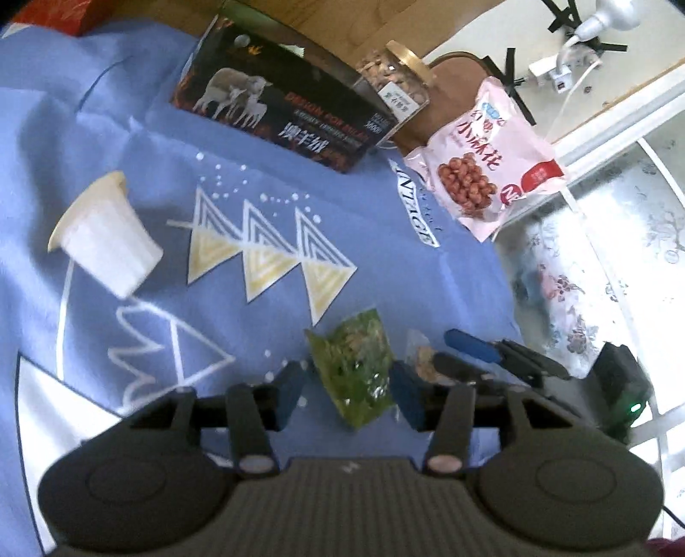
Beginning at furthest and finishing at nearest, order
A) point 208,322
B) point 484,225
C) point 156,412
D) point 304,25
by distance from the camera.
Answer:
point 484,225
point 304,25
point 208,322
point 156,412

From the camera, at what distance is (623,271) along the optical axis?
0.50m

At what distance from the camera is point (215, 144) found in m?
0.20

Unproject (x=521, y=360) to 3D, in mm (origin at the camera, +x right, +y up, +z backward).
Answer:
(162, -63, -268)

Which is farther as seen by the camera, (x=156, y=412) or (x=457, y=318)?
(x=457, y=318)

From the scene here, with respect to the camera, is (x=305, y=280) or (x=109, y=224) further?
(x=305, y=280)

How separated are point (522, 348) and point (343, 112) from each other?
0.28 m

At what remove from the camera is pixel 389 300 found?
26.8 cm

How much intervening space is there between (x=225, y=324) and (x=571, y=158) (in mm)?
806

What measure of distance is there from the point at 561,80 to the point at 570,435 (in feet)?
1.88

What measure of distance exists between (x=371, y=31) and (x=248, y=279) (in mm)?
397

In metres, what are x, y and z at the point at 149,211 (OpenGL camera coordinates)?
(-0.108, 0.045, -0.143)

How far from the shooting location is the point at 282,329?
17.8cm

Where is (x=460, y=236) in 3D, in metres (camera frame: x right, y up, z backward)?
(0.176, 0.092, -0.484)

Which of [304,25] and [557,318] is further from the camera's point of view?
[557,318]

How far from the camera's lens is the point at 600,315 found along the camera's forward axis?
1.728ft

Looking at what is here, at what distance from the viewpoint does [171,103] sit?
185 mm

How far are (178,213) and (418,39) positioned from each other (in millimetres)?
426

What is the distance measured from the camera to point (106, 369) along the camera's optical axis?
9.7 centimetres

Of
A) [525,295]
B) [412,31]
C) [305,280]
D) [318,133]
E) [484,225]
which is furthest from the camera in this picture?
[525,295]

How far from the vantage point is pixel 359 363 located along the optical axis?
0.616ft

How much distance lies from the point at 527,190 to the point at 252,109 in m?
0.46

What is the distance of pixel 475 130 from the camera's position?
0.44 meters
